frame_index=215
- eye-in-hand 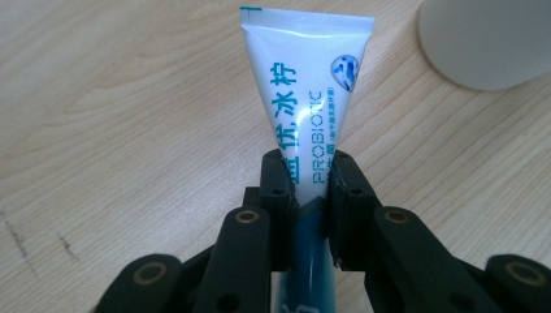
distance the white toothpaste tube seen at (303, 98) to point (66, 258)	6 inches
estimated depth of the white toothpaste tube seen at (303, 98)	3 inches
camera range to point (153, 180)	6 inches
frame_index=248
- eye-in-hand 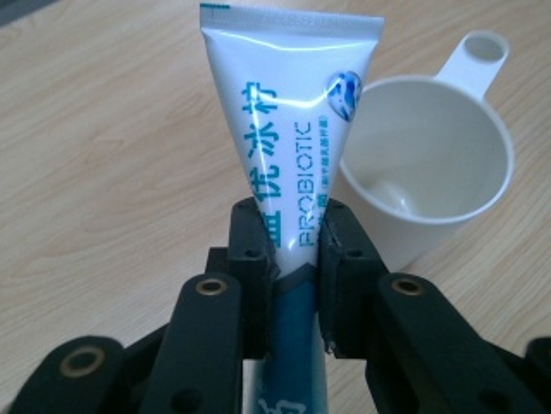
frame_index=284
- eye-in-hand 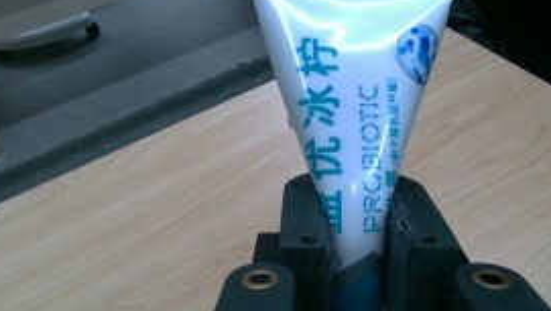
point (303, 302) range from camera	3 inches
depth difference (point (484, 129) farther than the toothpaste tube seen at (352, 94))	14 inches
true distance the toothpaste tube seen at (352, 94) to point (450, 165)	14 inches
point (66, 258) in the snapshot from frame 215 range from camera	6 inches
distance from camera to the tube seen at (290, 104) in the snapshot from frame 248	3 inches
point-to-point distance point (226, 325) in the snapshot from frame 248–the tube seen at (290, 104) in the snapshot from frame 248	2 inches
